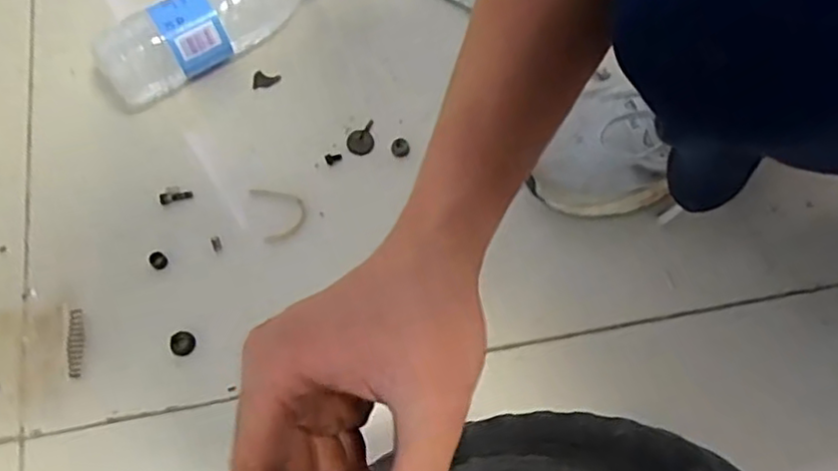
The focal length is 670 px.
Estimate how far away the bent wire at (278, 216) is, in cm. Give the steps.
Edge pixels: (249, 210), (307, 210)
True size: about 4.8 cm
Apparent size = 307 - 249 = 58 px
Depth = focal length * true size / apparent size = 670 * 4.8 / 58 = 55.4 cm
